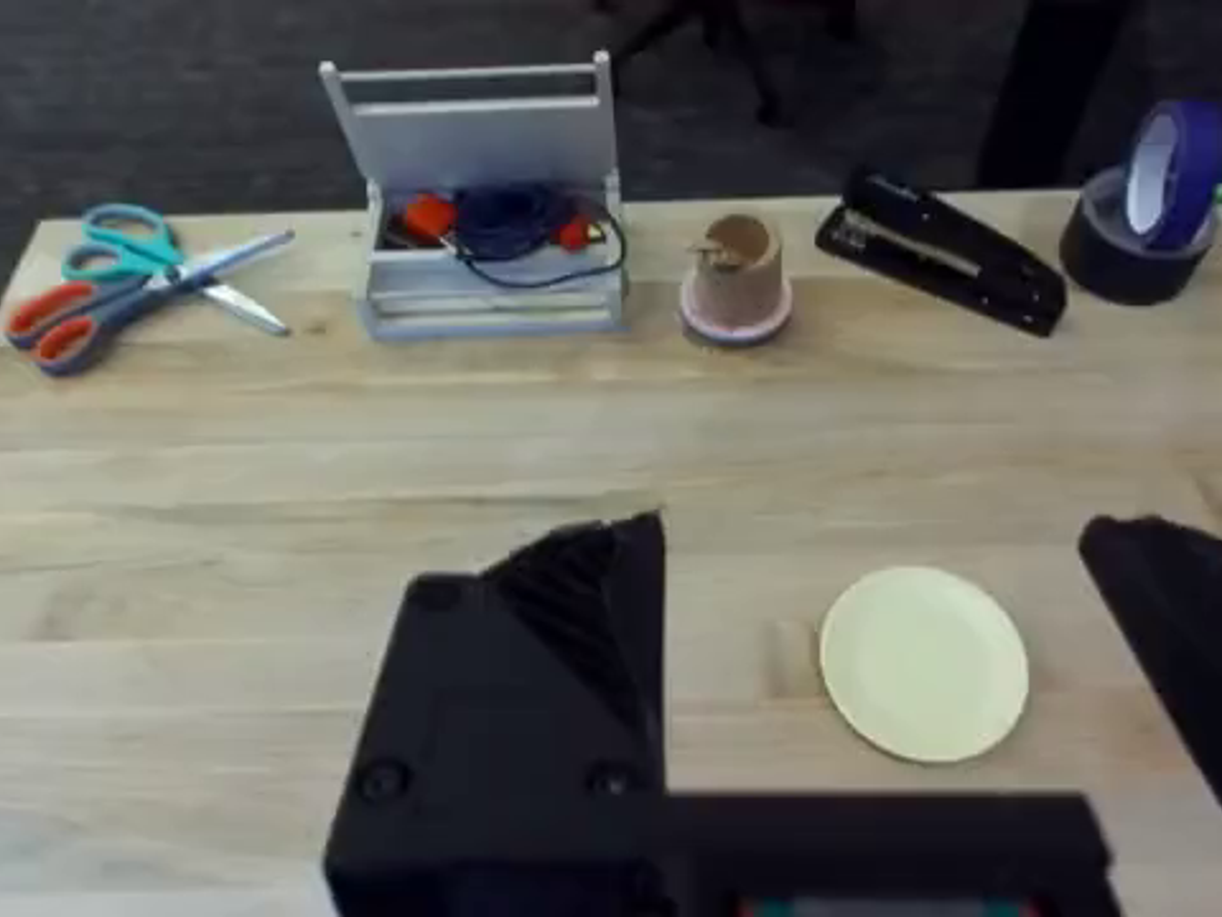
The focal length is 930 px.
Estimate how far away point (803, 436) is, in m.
0.614
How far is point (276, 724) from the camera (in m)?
0.519
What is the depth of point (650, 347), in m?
0.657
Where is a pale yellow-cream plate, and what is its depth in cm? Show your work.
Pixel: (922, 661)
Edges: (821, 664), (1027, 664)
Size in pixels = 1027 - 821 = 206 px
Physical size ≈ 11.5 cm
Depth = focal length × physical size / size in pixels = 930 × 11.5 / 206 = 51.9 cm
